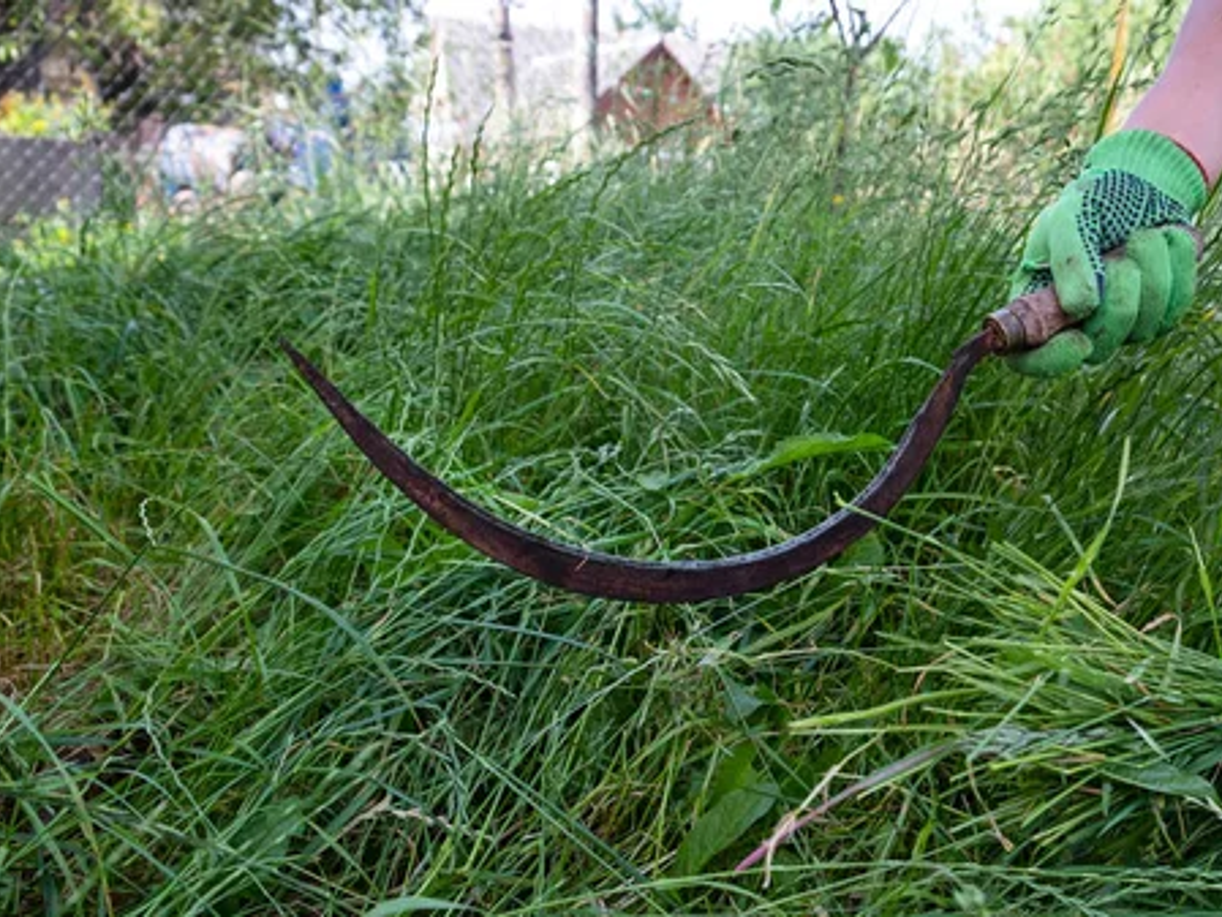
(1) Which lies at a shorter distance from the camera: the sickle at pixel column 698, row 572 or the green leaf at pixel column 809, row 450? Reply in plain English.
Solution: Comparing the sickle at pixel column 698, row 572 and the green leaf at pixel column 809, row 450, the smaller distance from the camera belongs to the sickle.
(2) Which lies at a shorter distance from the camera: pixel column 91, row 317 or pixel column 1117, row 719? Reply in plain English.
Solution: Comparing pixel column 91, row 317 and pixel column 1117, row 719, the smaller distance from the camera belongs to pixel column 1117, row 719.
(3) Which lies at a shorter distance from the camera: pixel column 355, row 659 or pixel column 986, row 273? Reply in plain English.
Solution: Comparing pixel column 355, row 659 and pixel column 986, row 273, the smaller distance from the camera belongs to pixel column 355, row 659.
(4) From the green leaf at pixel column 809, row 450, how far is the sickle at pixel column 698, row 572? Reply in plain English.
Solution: The straight-line distance between the green leaf at pixel column 809, row 450 and the sickle at pixel column 698, row 572 is 190 mm.
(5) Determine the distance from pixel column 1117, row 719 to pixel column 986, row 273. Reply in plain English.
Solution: A string stretched from pixel column 1117, row 719 to pixel column 986, row 273 would measure 394 mm.
